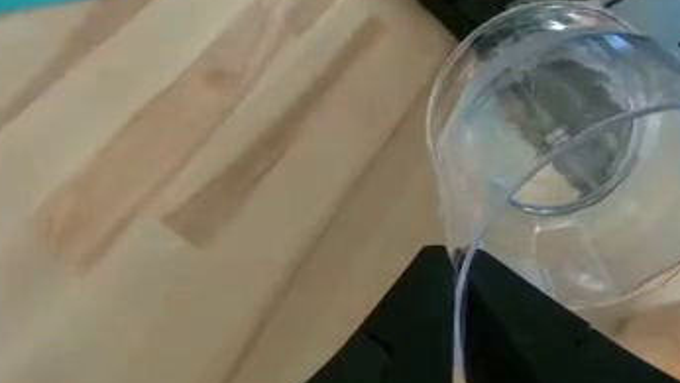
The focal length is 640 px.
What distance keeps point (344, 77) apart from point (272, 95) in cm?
6.3

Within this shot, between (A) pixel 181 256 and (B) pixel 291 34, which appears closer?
(A) pixel 181 256

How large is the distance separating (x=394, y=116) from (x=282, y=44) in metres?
0.10

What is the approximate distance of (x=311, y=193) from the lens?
45.1cm

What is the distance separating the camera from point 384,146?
48.7 centimetres

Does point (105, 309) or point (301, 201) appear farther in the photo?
point (301, 201)

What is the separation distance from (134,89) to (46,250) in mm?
111

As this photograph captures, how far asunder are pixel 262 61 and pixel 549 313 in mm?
403

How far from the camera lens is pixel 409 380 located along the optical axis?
0.06 meters

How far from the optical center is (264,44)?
46.2 centimetres

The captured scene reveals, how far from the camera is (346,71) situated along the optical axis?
48.9 cm

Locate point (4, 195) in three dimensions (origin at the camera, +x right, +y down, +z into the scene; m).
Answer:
(-0.181, 0.002, 0.368)

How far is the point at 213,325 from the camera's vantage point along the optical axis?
39.9cm

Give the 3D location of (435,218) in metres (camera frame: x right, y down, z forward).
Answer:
(0.074, 0.021, 0.491)

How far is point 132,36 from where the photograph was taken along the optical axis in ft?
1.38

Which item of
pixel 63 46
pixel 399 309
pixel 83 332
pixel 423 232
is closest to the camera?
pixel 399 309

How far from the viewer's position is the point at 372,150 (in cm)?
48.2

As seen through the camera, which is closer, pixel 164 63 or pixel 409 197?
pixel 164 63

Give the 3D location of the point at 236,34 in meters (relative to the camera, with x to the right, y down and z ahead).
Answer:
(-0.071, -0.111, 0.455)

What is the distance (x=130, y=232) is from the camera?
0.39 meters

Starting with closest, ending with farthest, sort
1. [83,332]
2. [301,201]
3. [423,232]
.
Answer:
1. [83,332]
2. [301,201]
3. [423,232]

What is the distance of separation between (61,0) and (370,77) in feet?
0.71
